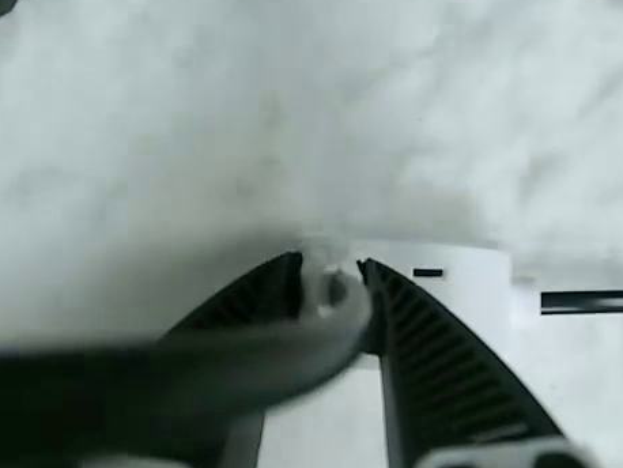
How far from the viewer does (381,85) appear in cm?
16.2

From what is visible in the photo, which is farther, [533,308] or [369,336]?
[533,308]

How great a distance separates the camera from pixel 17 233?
0.16 metres

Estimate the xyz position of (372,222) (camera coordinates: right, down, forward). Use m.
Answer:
(0.016, -0.003, 0.158)

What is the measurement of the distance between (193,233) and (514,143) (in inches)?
3.40

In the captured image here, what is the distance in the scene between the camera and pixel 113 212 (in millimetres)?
163

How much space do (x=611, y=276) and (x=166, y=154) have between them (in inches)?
4.64

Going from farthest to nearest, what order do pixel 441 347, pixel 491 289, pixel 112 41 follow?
pixel 112 41, pixel 491 289, pixel 441 347

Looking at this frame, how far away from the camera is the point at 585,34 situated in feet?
0.52

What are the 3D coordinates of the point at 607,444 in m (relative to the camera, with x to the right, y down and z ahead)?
(0.071, 0.050, 0.149)

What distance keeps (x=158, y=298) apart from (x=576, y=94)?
0.394ft

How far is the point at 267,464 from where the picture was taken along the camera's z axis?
15.4 cm

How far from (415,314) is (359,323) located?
12mm

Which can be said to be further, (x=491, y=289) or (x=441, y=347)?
(x=491, y=289)

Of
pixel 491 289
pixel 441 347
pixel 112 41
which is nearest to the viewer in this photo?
pixel 441 347

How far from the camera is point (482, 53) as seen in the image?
161mm

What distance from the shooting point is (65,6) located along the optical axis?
0.17m

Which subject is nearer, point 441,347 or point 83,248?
point 441,347

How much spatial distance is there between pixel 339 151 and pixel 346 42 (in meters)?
0.03

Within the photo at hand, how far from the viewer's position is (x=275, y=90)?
0.16 metres

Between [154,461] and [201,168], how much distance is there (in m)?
0.10

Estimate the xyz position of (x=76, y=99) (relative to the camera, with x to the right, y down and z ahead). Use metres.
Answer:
(-0.063, -0.036, 0.167)

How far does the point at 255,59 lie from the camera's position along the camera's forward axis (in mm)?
165
